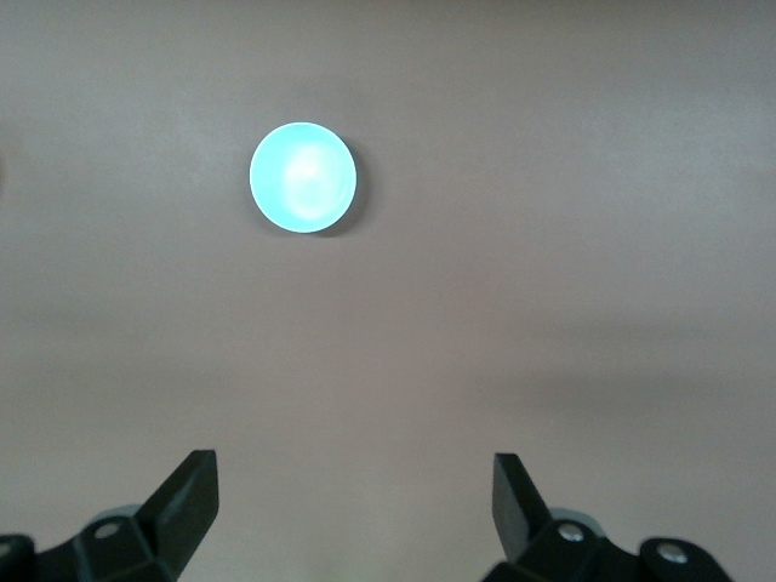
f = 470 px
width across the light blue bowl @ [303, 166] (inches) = 5
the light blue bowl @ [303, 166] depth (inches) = 22
